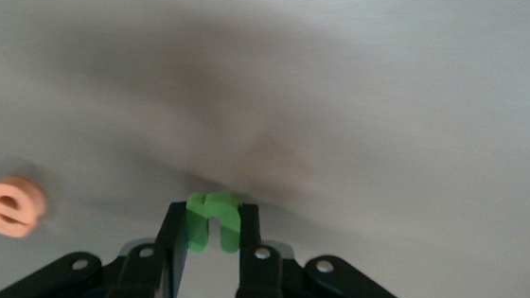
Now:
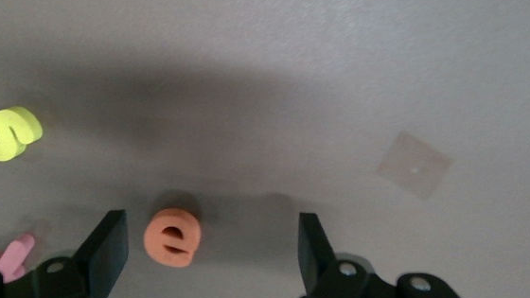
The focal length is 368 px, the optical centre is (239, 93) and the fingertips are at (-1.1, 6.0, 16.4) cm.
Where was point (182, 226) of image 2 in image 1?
[19, 196]
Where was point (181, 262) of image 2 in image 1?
[17, 232]
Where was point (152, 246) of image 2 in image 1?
out of view
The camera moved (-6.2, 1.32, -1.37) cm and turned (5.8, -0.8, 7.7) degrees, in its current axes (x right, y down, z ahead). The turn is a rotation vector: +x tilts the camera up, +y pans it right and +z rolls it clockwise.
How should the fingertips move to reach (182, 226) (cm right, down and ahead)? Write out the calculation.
In image 1: (19, 196)
Lens distortion: small
Corrected for the turn = (19, 196) rotated by (-5.8, 0.8, -7.7) degrees = (36, 266)
Shift in x = 36 - 182 = -146 px
Pixels from centre = 36 - 239 = -203 px
Depth = (focal length · move right - pixels from centre · move ahead) / shift = (368 · (-6.2) - (-203) · (-1.37)) / (-146) = (-2281.6 - 278.11) / (-146) = -2559.71 / (-146) = 17.5 cm
Right of the camera = (x - centre x) · depth / focal length = (182 - 239) · 17.5 / 368 = -2.7 cm
Down from the camera = (y - centre y) · depth / focal length = (226 - 93) · 17.5 / 368 = 6.3 cm
From the fingertips = (right, down, depth) - fingertips = (-2.7, 6.3, 17.5) - (-1.1, 6.0, 16.4) = (-1.6, 0.3, 1.1) cm
Between the fingers? maybe
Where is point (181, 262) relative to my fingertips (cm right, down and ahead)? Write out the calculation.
In image 1: (17, 232)
Lens distortion: small
Corrected for the turn = (17, 232) rotated by (-5.8, 0.8, -7.7) degrees = (37, 305)
Shift in x = 37 - 181 = -144 px
Pixels from centre = 37 - 239 = -202 px
Depth = (focal length · move right - pixels from centre · move ahead) / shift = (368 · (-6.2) - (-202) · (-1.37)) / (-144) = (-2281.6 - 276.74) / (-144) = -2558.34 / (-144) = 17.8 cm
Right of the camera ≈ -2.9 cm
Down from the camera ≈ 8.3 cm
From the fingertips = (right, down, depth) - fingertips = (-2.9, 8.3, 17.8) - (-1.1, 6.0, 16.4) = (-1.8, 2.3, 1.4) cm
Between the fingers? no
